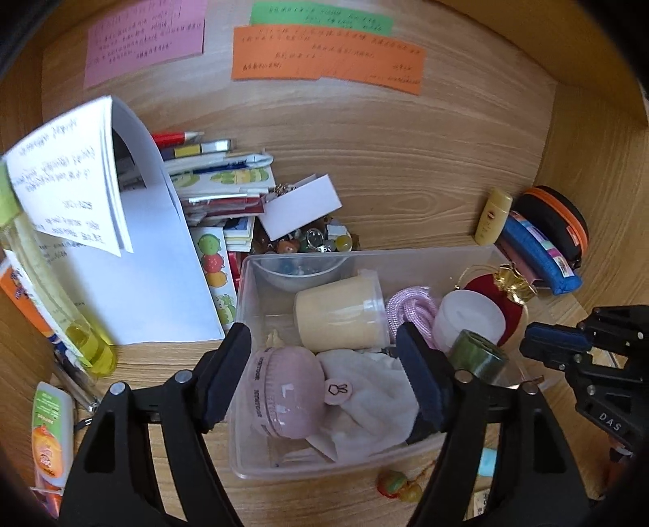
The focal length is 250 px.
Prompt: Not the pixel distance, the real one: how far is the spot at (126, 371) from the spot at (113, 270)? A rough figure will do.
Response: 4 inches

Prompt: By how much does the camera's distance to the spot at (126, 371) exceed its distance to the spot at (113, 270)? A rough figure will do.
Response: 1 inch

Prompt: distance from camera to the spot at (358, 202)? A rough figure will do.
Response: 12 inches

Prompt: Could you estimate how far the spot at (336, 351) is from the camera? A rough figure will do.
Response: 7 inches

